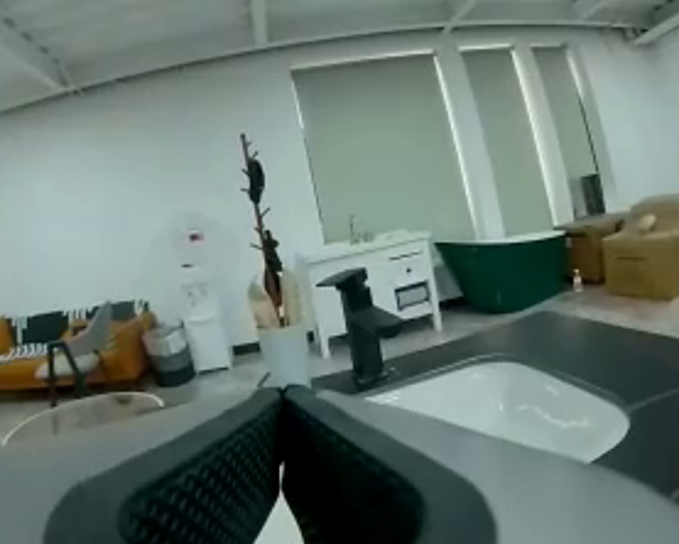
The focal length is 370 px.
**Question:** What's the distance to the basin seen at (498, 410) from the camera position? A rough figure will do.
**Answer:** 53 centimeters.

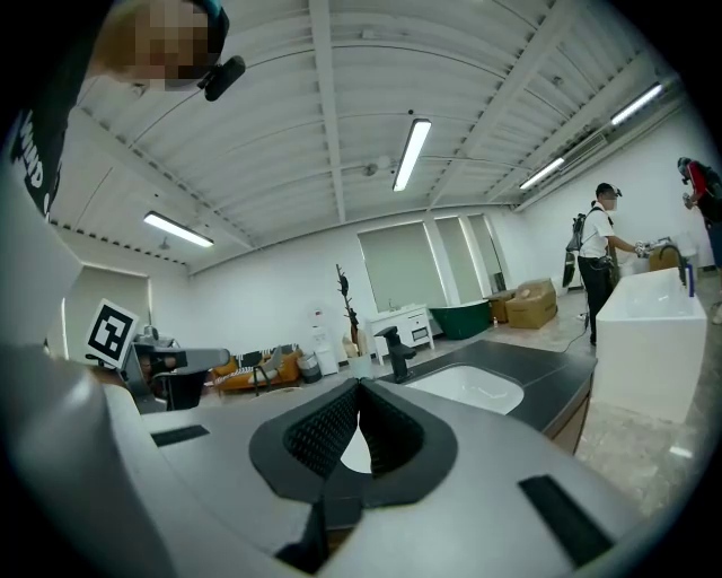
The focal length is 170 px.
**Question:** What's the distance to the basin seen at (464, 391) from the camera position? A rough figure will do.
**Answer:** 42 centimeters.

